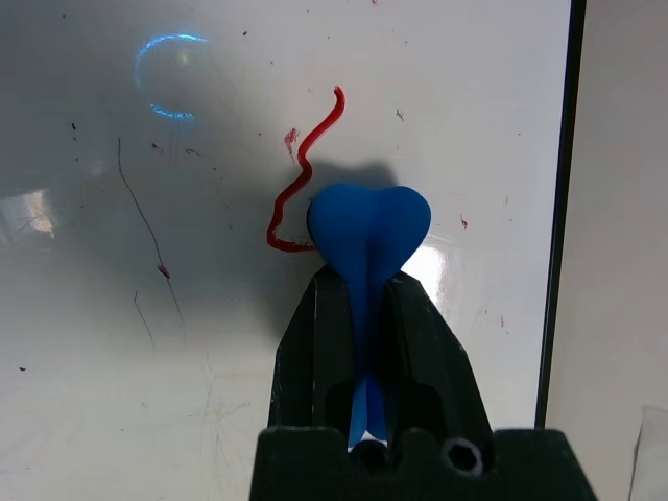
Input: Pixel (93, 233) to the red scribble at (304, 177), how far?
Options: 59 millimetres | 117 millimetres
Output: 59 millimetres
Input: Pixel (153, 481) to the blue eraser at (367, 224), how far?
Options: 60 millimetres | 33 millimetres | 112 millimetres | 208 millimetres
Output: 112 millimetres
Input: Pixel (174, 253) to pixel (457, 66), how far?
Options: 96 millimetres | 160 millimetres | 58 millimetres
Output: 96 millimetres
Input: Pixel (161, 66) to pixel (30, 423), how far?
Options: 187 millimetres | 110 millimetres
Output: 110 millimetres
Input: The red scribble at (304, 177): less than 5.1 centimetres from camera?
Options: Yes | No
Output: No
